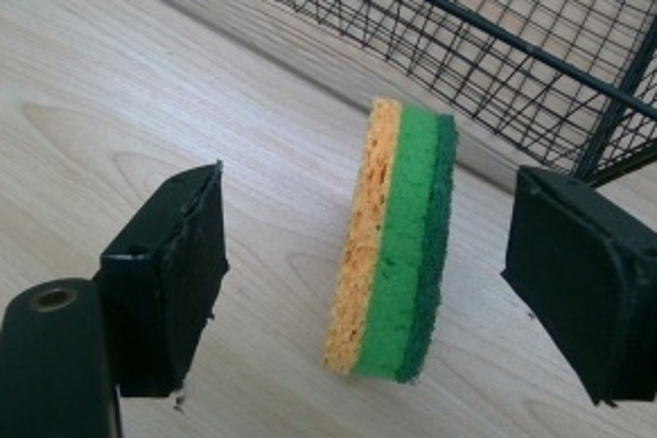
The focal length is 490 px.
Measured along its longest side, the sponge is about 0.073 metres.
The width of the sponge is 0.024 metres.
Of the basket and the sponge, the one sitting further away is the basket.
